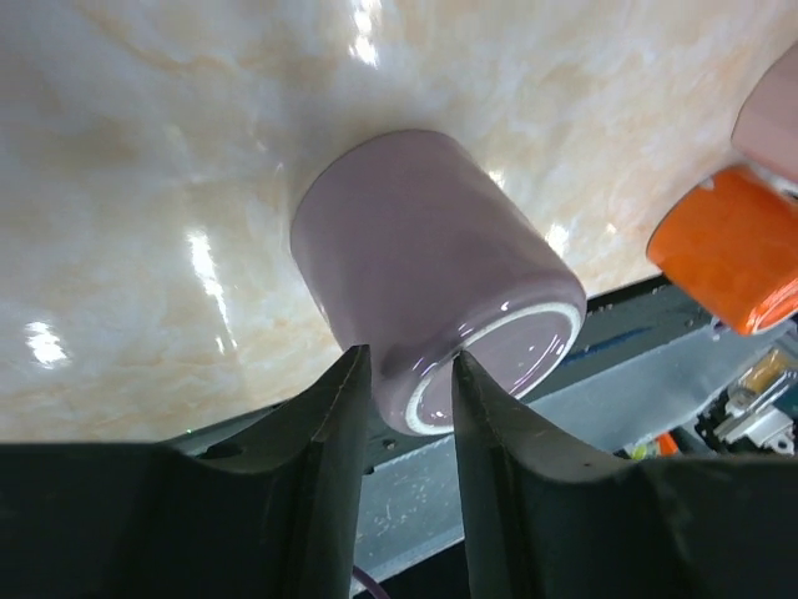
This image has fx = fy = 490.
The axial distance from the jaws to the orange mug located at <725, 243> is 5.8 inches.
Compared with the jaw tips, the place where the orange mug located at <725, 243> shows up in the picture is higher.
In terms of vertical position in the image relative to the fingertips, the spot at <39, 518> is further down.
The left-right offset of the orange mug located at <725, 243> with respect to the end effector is 8.0 inches to the right.
